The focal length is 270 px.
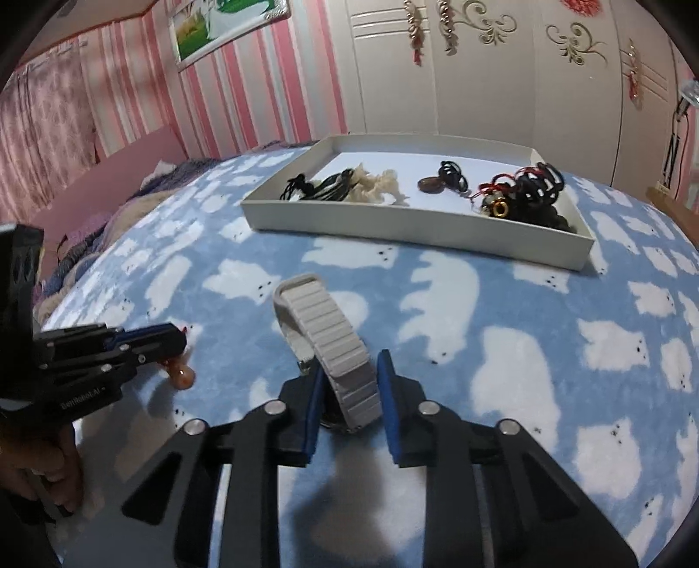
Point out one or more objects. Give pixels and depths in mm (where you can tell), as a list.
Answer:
- wristwatch [326,339]: 110 mm
- white wardrobe [481,66]

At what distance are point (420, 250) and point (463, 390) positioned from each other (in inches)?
4.66

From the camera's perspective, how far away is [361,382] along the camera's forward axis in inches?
4.21

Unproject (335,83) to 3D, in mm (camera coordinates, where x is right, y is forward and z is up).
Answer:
(-98, 1399, 1339)

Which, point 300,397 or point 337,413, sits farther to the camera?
point 337,413

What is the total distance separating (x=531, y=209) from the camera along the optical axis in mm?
176

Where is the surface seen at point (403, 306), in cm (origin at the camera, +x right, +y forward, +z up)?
(3.4, 17.1, -1.2)

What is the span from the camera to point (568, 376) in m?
0.111

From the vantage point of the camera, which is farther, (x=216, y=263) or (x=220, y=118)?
(x=220, y=118)

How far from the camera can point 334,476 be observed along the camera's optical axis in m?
0.101

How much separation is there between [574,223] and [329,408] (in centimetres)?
25.1

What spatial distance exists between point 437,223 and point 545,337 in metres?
0.112

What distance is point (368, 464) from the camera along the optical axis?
103mm

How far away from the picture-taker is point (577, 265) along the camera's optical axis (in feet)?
0.530

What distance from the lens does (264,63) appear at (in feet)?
4.570

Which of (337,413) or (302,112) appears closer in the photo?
(337,413)

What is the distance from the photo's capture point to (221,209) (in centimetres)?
32.8

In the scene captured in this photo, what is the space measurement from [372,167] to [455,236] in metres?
0.205
